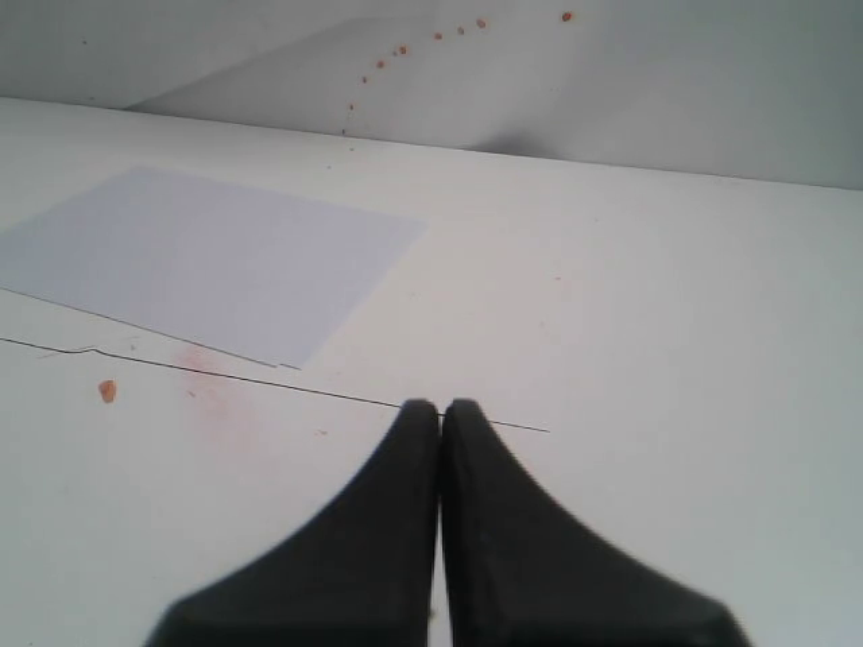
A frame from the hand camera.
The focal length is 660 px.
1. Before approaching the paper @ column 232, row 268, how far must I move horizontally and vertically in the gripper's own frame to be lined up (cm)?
left 14.5 cm and down 8.1 cm
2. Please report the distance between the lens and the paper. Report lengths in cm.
49.9 cm
